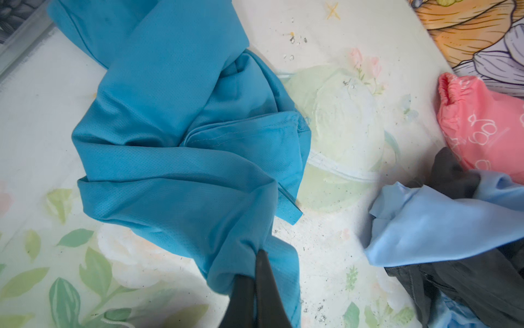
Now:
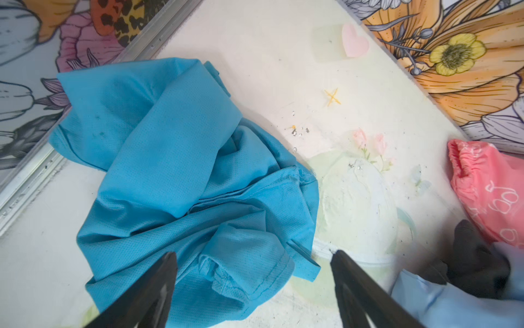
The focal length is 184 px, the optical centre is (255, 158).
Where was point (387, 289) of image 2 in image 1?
[369, 203]
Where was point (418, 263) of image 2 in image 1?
hidden
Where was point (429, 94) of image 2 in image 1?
[427, 30]
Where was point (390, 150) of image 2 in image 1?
[384, 75]
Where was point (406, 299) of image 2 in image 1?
[385, 205]
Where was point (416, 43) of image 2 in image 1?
out of view
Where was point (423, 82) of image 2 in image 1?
[423, 16]
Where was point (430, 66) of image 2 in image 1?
out of view
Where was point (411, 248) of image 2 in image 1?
[394, 170]
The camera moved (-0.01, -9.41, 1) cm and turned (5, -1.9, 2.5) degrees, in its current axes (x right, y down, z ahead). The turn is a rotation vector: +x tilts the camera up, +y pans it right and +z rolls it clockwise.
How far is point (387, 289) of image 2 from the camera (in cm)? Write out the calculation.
In image 1: (369, 203)
Lens distortion: small, but non-square pixels can throw off triangulation
Estimated depth ~ 26.4 cm
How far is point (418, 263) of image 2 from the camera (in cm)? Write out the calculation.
In image 1: hidden, so can't triangulate
Estimated depth ~ 28.2 cm
